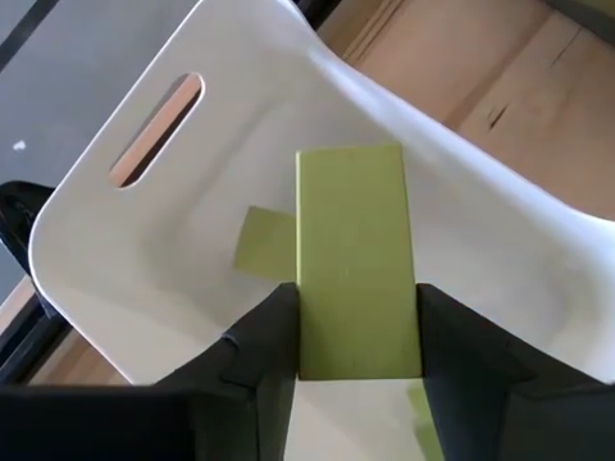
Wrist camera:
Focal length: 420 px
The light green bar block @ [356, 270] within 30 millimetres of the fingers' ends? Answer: yep
